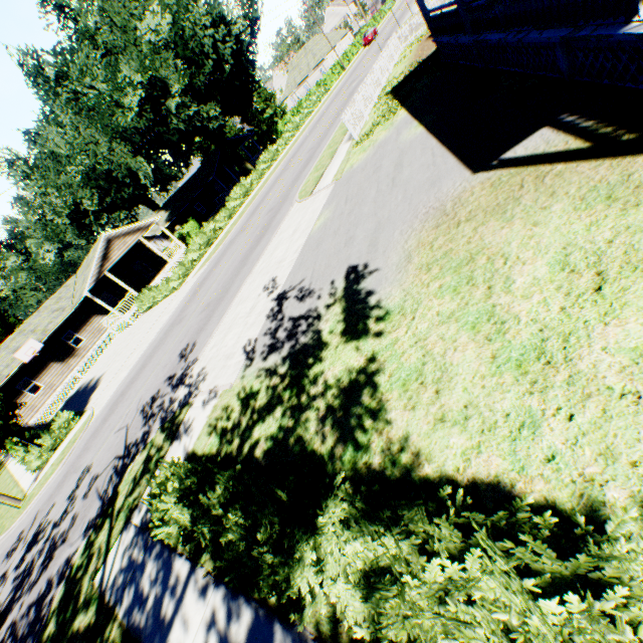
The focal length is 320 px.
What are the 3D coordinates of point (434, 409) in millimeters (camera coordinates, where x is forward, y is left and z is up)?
(4090, -1438, -1118)

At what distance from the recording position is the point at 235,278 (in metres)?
15.1

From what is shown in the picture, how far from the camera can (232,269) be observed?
54.7ft

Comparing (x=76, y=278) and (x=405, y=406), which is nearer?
(x=405, y=406)

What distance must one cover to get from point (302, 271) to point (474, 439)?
24.4ft

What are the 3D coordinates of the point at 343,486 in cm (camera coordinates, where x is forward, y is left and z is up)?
(387, -26, -199)

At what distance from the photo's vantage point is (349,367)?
18.7ft

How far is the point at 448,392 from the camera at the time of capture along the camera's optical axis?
4109 mm

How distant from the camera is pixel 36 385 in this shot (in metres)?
34.8

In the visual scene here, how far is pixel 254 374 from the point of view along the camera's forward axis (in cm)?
793

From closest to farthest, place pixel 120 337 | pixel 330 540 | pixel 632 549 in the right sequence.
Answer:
pixel 632 549, pixel 330 540, pixel 120 337

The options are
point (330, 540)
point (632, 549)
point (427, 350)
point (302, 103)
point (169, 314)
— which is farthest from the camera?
point (302, 103)

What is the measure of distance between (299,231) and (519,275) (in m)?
9.55

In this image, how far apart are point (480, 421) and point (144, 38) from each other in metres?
39.1

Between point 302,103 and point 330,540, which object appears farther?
point 302,103

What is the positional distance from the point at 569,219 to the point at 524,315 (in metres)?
1.71

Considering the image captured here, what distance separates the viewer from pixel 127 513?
25.0 feet

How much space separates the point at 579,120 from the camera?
5.73 m

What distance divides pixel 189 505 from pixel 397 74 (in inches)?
968

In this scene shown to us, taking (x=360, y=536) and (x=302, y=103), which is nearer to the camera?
(x=360, y=536)

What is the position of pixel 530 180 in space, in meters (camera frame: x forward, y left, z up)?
(5.59, -3.64, 2.45)

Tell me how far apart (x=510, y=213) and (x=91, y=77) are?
39.5m

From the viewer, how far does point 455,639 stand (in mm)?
2344
